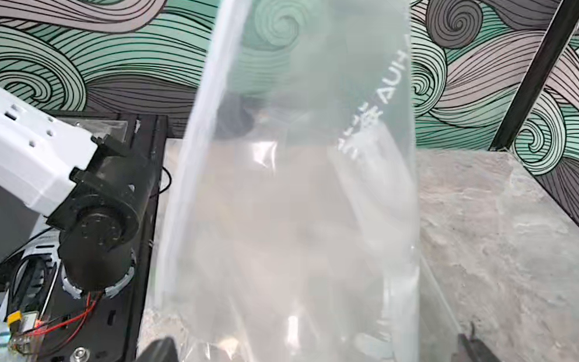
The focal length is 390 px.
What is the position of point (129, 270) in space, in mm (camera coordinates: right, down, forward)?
(-176, 90, 464)

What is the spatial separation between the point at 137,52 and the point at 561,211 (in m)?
0.800

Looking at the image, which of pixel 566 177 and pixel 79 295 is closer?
pixel 79 295

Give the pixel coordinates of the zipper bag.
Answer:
[293,155]

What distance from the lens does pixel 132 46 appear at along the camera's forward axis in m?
0.625

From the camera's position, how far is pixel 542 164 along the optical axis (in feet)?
2.589

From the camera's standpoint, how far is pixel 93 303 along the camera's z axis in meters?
0.434

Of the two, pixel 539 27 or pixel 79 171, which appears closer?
pixel 79 171

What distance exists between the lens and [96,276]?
0.421m

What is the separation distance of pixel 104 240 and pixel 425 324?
379mm

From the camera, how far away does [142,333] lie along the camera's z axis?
43.4 centimetres

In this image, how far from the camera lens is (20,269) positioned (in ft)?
1.496

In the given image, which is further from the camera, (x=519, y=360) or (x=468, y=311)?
(x=468, y=311)

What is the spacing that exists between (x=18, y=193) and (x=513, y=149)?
2.967ft

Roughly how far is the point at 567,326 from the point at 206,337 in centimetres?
47.6

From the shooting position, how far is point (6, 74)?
62.5 cm

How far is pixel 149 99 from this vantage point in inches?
27.11

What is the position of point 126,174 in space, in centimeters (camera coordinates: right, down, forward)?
(-15.4, -0.8, 39.0)
